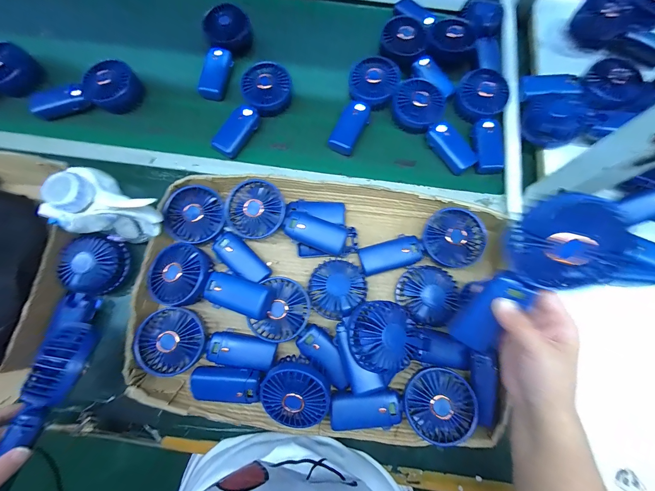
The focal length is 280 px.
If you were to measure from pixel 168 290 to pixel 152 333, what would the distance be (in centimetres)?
6.3

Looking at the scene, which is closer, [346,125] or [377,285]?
[377,285]

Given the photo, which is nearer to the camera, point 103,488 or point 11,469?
point 11,469

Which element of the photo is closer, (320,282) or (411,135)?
(320,282)

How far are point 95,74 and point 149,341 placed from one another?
467 millimetres

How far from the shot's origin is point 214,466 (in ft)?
1.135

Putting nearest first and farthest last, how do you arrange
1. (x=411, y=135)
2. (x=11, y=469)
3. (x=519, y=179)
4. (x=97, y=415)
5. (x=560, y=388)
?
1. (x=560, y=388)
2. (x=11, y=469)
3. (x=97, y=415)
4. (x=519, y=179)
5. (x=411, y=135)

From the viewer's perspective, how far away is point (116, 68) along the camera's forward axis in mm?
477

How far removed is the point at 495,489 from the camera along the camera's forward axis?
0.373 metres

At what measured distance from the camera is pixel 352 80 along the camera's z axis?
49.4cm

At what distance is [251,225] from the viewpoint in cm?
41.4

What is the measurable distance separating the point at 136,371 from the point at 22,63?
57.2 cm

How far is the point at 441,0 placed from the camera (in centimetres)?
60.9

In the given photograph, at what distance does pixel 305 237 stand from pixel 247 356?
7.26 inches

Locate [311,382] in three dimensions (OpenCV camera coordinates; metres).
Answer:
(-0.020, 0.166, 0.342)

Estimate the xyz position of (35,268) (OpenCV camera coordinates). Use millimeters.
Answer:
(-390, 31, 375)

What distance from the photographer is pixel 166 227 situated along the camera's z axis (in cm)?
40.4

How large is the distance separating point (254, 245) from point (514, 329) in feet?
1.161

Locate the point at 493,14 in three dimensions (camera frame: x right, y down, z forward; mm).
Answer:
(308, -430, 523)

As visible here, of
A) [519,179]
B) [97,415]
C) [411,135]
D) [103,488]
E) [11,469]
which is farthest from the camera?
[103,488]

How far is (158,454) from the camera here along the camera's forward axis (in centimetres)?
90.6

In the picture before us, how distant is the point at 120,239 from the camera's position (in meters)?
0.404

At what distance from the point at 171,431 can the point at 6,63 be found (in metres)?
0.685
